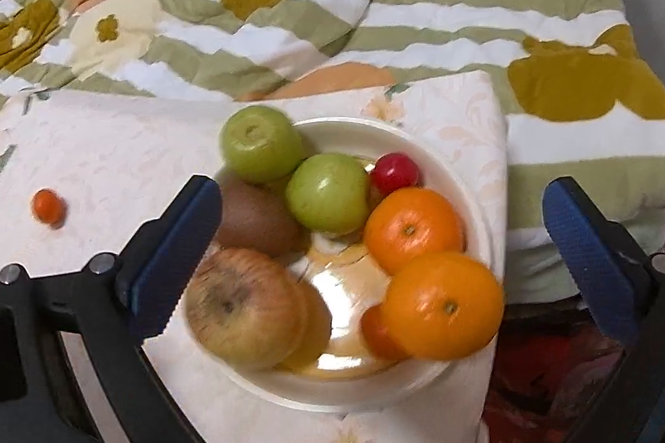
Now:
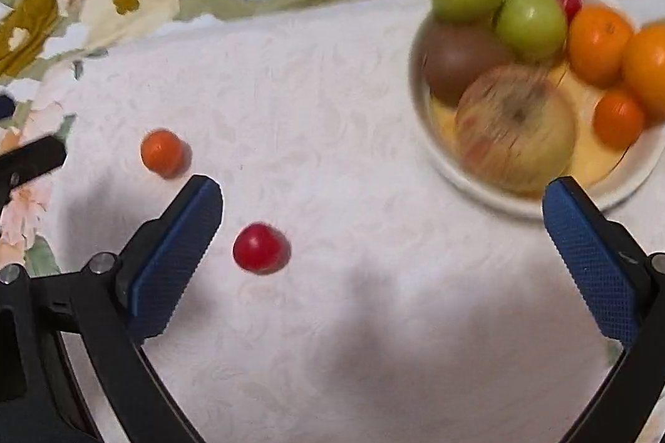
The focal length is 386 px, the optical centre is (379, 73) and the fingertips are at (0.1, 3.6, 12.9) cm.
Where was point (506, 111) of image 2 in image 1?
[212, 298]
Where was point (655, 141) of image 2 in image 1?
[418, 374]
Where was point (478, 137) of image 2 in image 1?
[186, 309]
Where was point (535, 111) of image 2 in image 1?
[237, 310]
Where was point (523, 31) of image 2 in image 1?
[302, 209]
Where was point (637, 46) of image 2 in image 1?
[407, 274]
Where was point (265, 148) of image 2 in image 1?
[108, 232]
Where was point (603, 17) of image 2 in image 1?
[408, 212]
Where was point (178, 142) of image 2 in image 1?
[57, 204]
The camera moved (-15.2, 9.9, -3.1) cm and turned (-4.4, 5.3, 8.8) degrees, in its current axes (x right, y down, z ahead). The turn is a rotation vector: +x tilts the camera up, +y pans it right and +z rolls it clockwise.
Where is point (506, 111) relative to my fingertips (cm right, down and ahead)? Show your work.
Match in image 1: (212, 298)
Lens distortion: too large to triangulate
Depth ~ 19.5 cm
Right of the camera ~ 6.7 cm
Down from the camera ~ 2.0 cm
From the fingertips = (right, down, depth) - fingertips = (6.7, 2.0, 19.5) - (0.1, 3.6, 12.9) = (6.6, -1.6, 6.6) cm
If I closed now, would that point be between the fingertips? no
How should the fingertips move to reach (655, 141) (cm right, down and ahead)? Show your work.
Match in image 1: (418, 374)
Lens distortion: too large to triangulate
Depth ~ 20.2 cm
Right of the camera ~ 18.2 cm
Down from the camera ~ 4.5 cm
From the fingertips = (right, down, depth) - fingertips = (18.2, 4.5, 20.2) - (0.1, 3.6, 12.9) = (18.1, 0.9, 7.3) cm
If I closed now, would that point be between the fingertips? no
